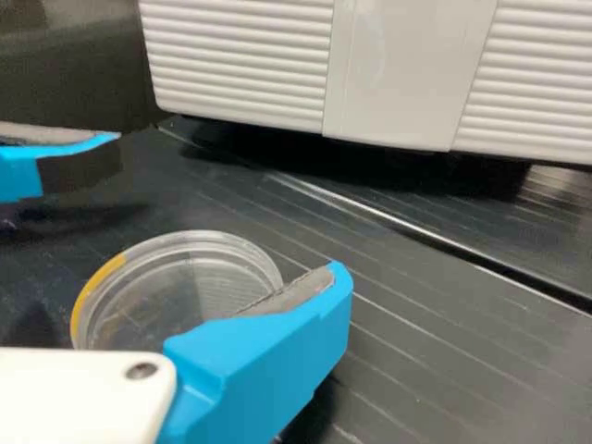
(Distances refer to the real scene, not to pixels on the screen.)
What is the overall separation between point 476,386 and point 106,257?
0.204m

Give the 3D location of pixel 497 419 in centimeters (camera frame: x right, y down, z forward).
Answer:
(8.2, 8.1, 16.6)

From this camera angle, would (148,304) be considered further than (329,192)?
No

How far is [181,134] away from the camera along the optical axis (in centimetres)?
36.1

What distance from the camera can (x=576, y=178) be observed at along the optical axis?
1.044 feet

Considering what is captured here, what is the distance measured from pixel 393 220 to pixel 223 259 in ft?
0.381

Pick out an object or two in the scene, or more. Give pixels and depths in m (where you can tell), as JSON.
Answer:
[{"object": "clear petri dish", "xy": [177, 282]}, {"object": "ribbed black platform", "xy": [444, 306], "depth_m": 0.213}]

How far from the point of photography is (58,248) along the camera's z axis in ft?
0.792

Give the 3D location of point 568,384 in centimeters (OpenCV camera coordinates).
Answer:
(12.0, 7.2, 18.0)

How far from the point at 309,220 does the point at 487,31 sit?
0.147m

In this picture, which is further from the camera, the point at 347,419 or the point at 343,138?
the point at 343,138

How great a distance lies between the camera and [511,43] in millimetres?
221

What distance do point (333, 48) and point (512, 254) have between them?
16.5 centimetres

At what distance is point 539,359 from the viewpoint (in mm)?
190

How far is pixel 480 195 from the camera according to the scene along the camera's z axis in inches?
11.67

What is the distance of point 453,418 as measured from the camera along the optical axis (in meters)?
0.166

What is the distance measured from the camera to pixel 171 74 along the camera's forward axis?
281 millimetres
